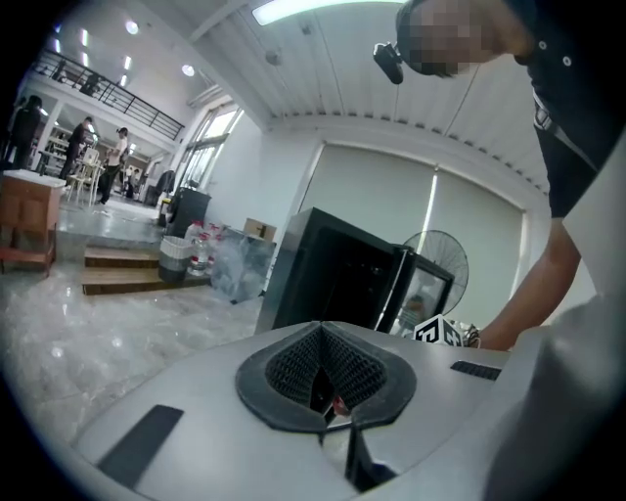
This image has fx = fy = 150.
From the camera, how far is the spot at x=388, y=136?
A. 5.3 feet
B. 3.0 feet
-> A. 5.3 feet
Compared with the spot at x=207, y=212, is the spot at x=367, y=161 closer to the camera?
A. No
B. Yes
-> B. Yes
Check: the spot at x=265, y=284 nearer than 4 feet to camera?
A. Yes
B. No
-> B. No
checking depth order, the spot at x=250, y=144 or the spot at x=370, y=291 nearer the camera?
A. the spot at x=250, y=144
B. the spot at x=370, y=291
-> B. the spot at x=370, y=291
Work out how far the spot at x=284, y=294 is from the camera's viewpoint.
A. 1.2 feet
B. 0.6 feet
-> A. 1.2 feet
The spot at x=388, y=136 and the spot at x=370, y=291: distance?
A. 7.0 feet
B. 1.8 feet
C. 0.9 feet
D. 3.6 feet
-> A. 7.0 feet
